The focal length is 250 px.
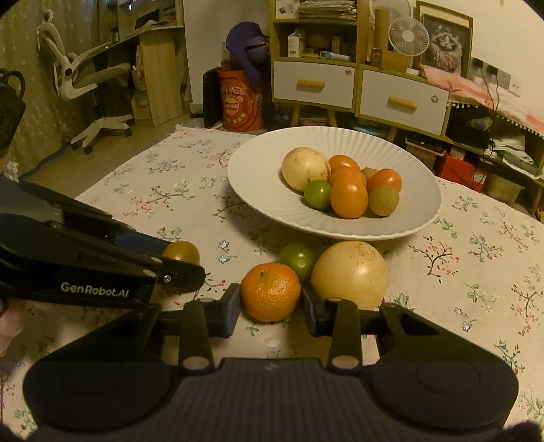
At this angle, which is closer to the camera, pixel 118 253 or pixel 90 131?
pixel 118 253

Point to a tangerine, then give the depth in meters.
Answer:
(269, 291), 0.130 meters

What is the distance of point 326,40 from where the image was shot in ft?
2.894

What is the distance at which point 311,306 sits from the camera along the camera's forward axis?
10.7cm

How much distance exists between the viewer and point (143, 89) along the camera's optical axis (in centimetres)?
133.3

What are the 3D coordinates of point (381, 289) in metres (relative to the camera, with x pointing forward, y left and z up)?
(0.141, -0.068, -0.036)

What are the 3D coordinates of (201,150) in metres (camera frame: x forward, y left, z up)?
(0.351, 0.102, 0.119)

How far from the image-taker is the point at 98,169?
1117mm

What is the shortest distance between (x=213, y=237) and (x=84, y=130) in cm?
189.1

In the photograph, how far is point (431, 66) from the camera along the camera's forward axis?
2.602ft

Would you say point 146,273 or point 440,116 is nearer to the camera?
point 146,273

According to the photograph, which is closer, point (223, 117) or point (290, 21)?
point (290, 21)

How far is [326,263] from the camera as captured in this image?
15.0cm

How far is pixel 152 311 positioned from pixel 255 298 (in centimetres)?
6.0

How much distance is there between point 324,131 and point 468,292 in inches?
9.81

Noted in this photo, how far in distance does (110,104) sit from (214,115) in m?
1.042

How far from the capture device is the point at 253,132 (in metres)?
1.264

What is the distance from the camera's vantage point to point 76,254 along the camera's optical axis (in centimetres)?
8.0
